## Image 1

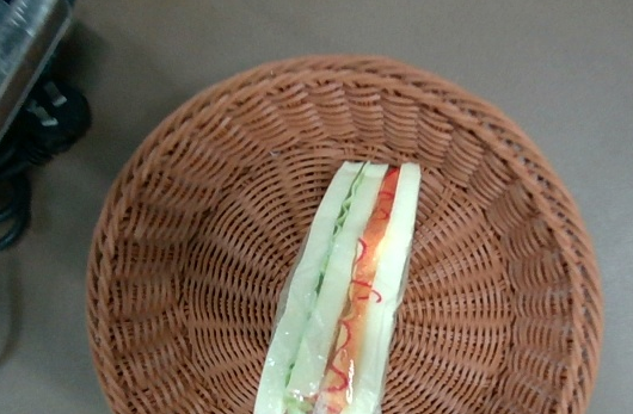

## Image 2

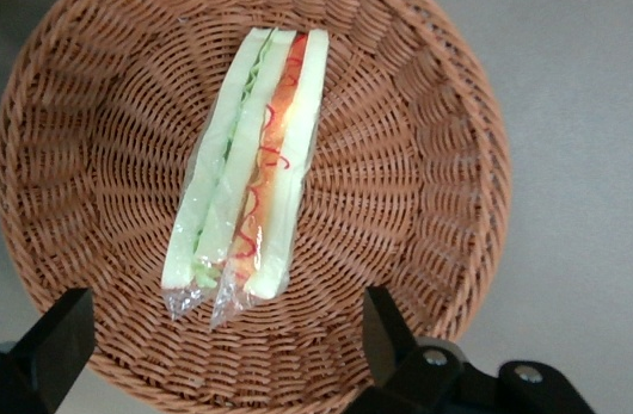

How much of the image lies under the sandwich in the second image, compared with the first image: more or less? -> more
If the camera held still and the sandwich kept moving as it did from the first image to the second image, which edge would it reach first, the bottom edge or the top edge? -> the top edge
